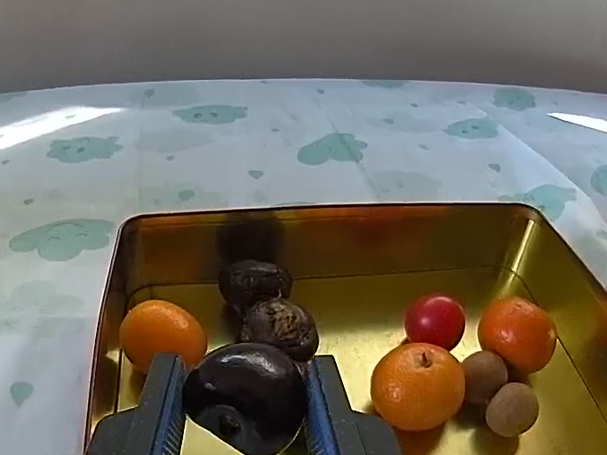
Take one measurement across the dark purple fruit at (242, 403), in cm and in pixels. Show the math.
Actual span ≈ 2.4 cm
Opposite edges: (220, 438), (279, 348)
Apparent span = √((279 - 220)² + (438 - 348)²) = 108 px
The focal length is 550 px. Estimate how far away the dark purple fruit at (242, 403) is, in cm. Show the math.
Depth = focal length · actual span / apparent span = 550 · 2.4 / 108 = 12.2 cm
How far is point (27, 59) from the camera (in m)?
0.646
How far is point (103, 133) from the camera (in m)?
0.464
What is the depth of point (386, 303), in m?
0.294
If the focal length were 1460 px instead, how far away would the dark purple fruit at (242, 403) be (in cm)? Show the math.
Depth = focal length · actual span / apparent span = 1460 · 2.4 / 108 = 32.4 cm
